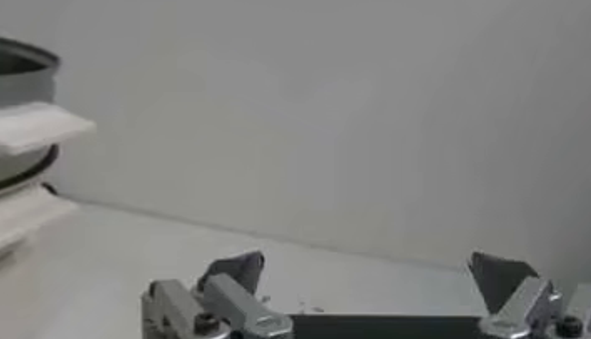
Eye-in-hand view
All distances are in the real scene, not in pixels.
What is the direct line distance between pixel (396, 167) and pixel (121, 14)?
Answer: 15.2 inches.
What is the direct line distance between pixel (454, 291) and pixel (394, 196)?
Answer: 5.3 inches.
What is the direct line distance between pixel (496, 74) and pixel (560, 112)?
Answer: 3.4 inches.
